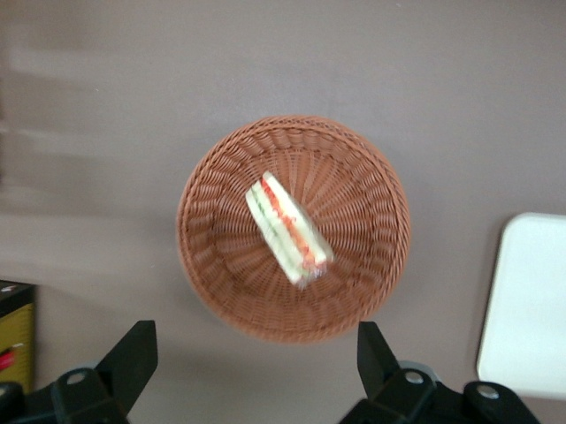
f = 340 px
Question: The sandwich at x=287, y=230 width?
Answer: Probably around 5.4 centimeters.

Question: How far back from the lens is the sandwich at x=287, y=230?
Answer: About 38.5 centimeters.

